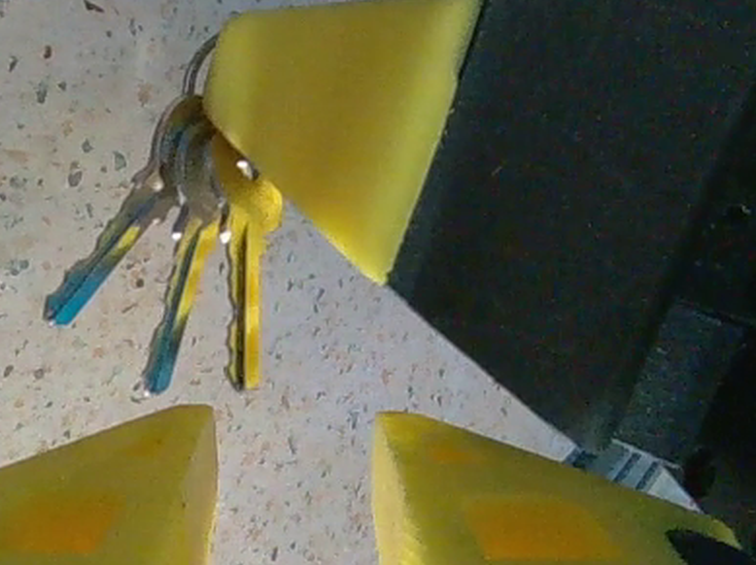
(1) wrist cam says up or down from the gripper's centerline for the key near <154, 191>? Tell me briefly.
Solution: Up, in the camera frame.
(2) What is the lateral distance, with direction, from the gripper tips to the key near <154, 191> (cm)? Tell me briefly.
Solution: About 1.9 cm left, I think.
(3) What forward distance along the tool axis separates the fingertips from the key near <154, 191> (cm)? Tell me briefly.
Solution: About 2.5 cm.
